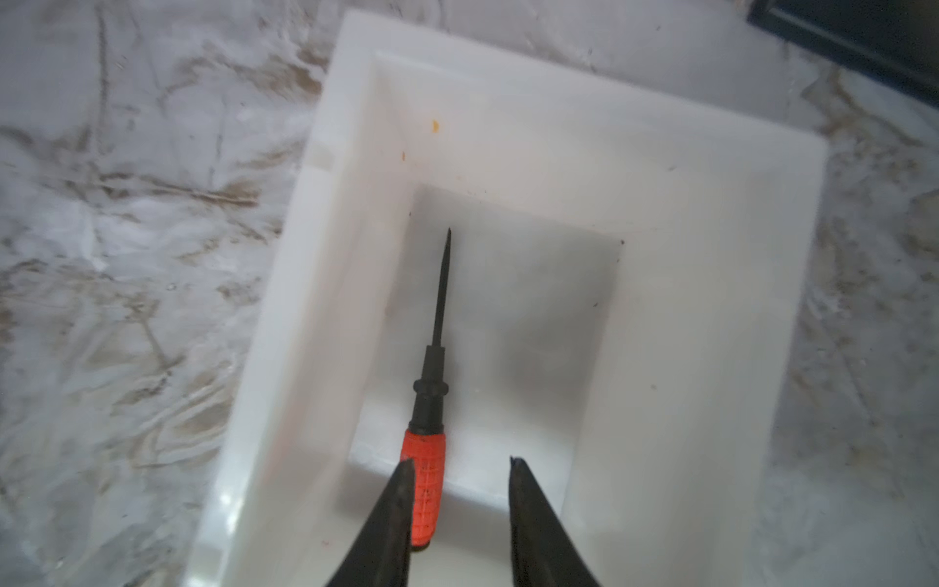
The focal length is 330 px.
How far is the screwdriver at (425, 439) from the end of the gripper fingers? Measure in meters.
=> 0.043
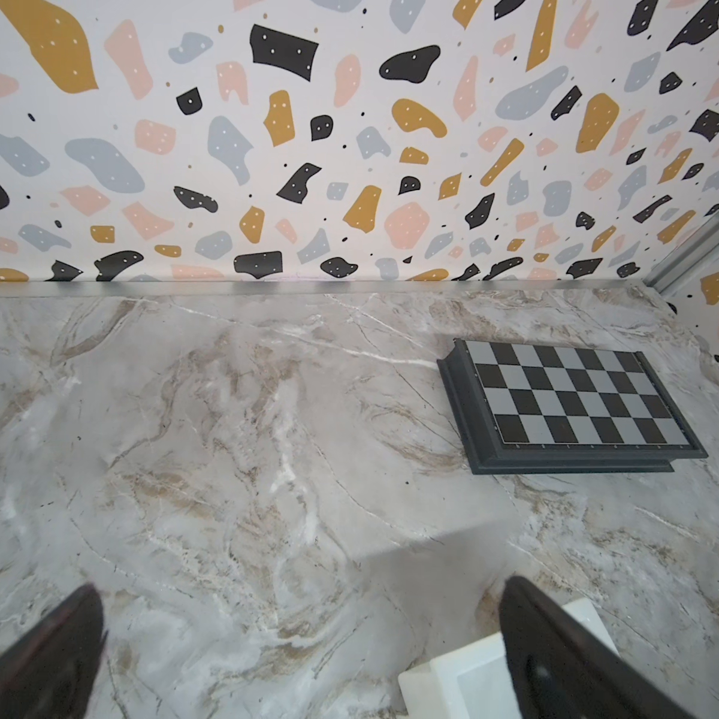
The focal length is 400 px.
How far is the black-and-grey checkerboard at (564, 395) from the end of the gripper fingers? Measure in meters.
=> 0.407
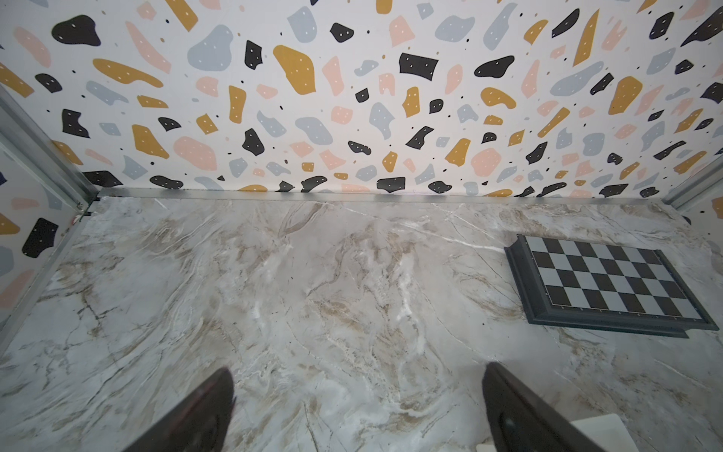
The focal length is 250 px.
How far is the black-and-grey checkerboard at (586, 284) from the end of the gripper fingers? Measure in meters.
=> 0.422
